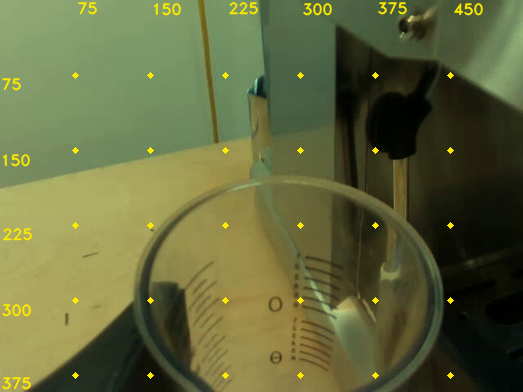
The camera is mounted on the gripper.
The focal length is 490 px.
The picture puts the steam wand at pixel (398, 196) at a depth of 0.239 m.
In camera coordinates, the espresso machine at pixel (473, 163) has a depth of 0.273 m.
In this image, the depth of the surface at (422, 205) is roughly 0.275 m.
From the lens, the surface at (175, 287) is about 0.101 m away.
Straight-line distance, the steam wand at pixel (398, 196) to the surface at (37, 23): 0.806 m.
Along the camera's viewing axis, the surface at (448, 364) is 0.081 m out.
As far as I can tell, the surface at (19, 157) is 0.953 m from the camera.
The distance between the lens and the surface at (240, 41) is 0.955 m.
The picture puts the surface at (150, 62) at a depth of 0.931 m.
